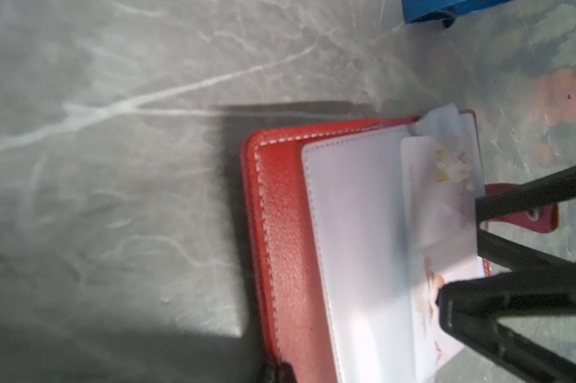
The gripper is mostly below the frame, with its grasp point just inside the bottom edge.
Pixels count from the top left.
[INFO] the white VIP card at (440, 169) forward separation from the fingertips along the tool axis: 7 cm
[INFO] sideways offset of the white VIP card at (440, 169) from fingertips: 7 cm right
